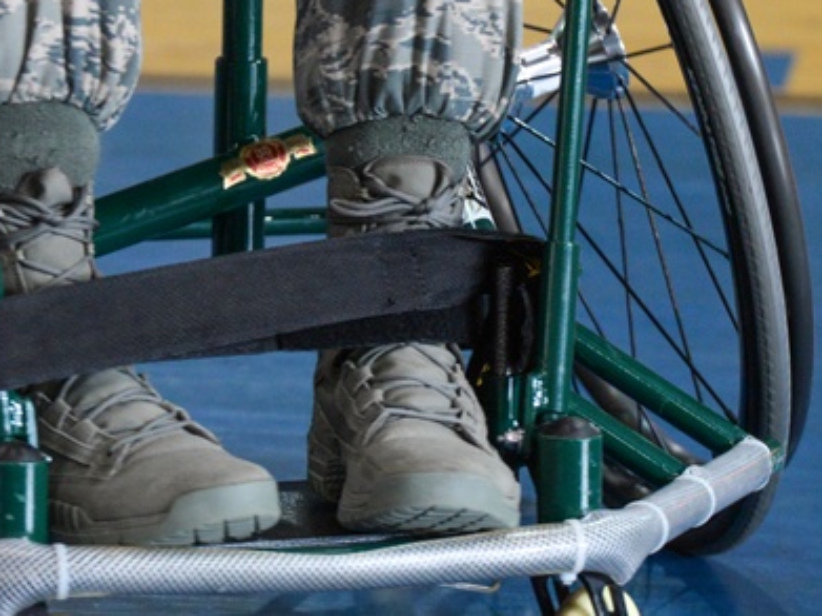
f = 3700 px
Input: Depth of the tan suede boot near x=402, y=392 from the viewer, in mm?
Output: The camera is 2237 mm from the tan suede boot near x=402, y=392.
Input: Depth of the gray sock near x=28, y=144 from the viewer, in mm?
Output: The camera is 2191 mm from the gray sock near x=28, y=144.
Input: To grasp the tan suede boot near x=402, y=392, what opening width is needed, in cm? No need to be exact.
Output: 9 cm wide.
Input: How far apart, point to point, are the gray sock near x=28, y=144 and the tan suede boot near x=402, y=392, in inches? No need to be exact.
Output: Somewhere around 11 in.
